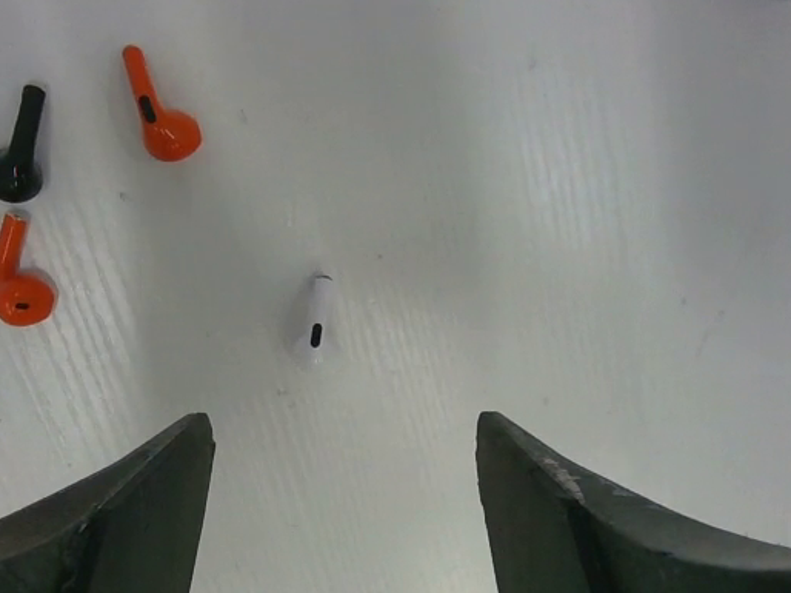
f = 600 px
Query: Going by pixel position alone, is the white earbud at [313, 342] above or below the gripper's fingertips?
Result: above
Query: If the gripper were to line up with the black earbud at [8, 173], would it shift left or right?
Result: left
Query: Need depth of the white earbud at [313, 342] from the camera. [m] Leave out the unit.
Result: 0.205
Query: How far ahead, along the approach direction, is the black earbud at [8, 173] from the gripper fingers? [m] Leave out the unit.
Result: 0.062
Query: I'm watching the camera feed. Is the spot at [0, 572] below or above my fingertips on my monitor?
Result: below
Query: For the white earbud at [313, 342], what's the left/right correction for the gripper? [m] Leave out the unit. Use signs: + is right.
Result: -0.010
